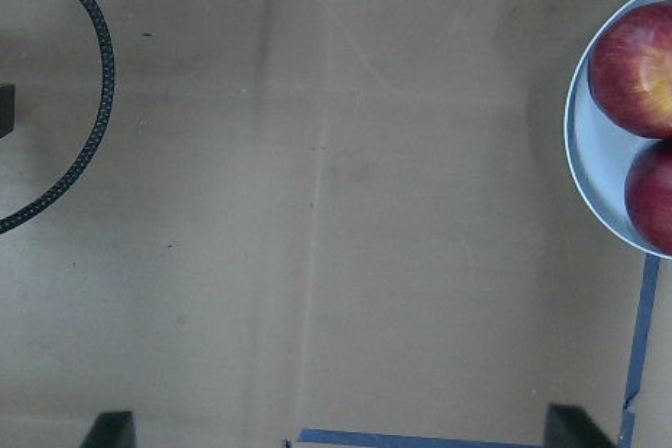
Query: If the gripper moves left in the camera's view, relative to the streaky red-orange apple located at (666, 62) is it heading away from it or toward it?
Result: Away from it.
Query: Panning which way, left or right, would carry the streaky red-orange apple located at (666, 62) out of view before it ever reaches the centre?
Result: Left.
